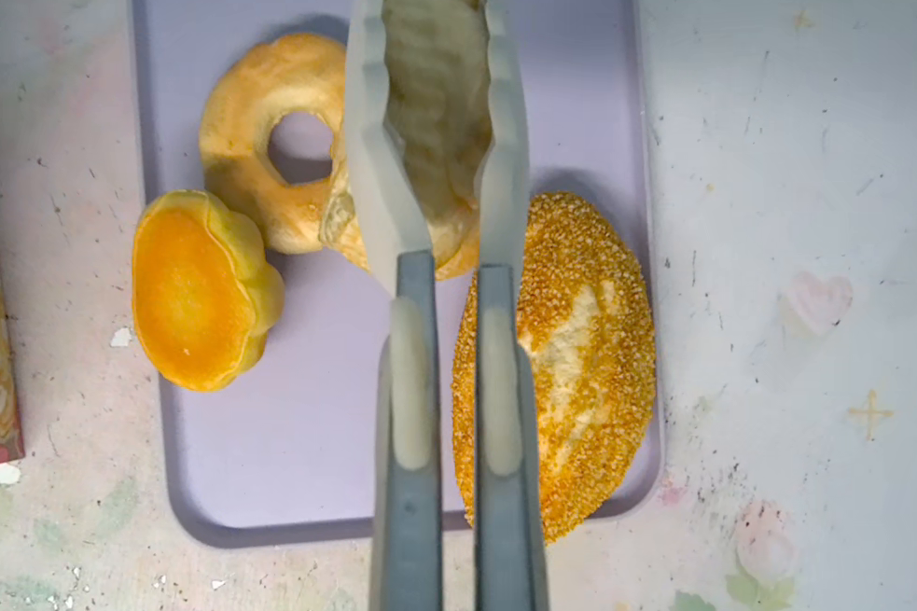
Input: If things can only be pushed rightward in the camera's view, which of the flower-shaped bun @ 198,292 or the seeded loaf @ 566,354 should be pushed to widen the gap between them?
Output: the seeded loaf
Input: If I put my fingers on the right side of the seeded loaf @ 566,354, from the camera's view, are they between the seeded loaf @ 566,354 and the flower-shaped bun @ 198,292?
Output: no
